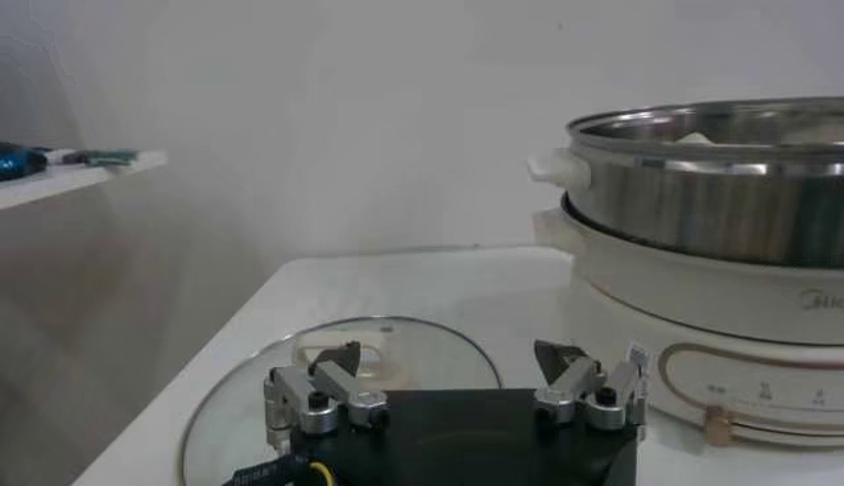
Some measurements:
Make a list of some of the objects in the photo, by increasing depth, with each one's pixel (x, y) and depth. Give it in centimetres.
- white electric cooker: [729, 349], 28.7 cm
- glass pot lid: [226, 433], 36.8 cm
- white wall shelf: [54, 180], 45.1 cm
- blue object: [16, 161], 45.4 cm
- green object: [91, 157], 52.3 cm

